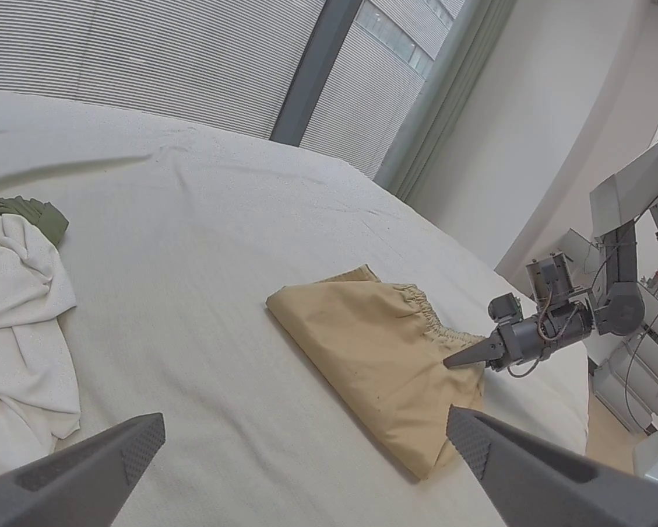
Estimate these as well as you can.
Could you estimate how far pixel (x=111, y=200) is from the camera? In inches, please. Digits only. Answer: 14.4
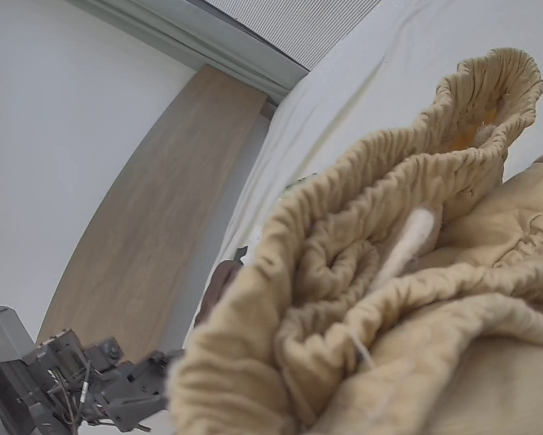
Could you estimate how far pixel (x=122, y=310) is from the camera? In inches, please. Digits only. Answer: 34.5
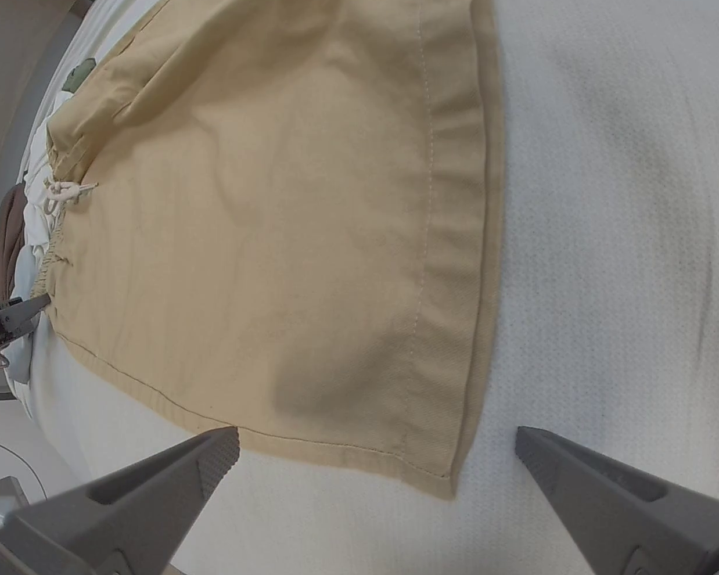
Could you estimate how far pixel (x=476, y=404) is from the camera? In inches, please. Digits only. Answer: 3.6
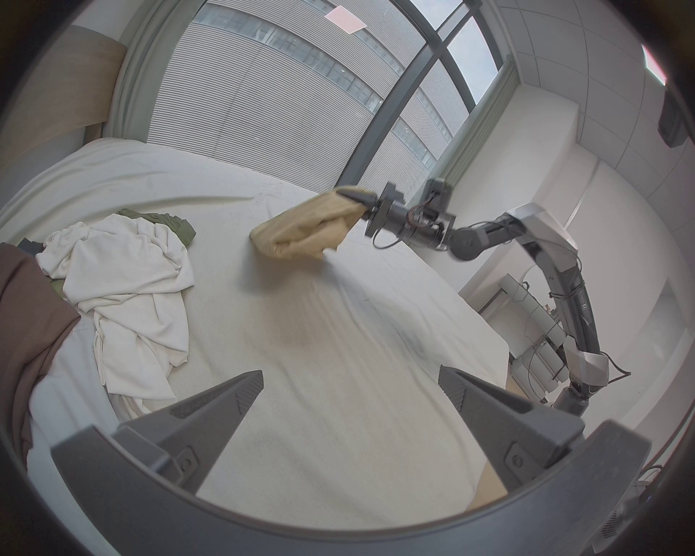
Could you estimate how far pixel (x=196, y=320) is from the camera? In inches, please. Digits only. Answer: 7.7
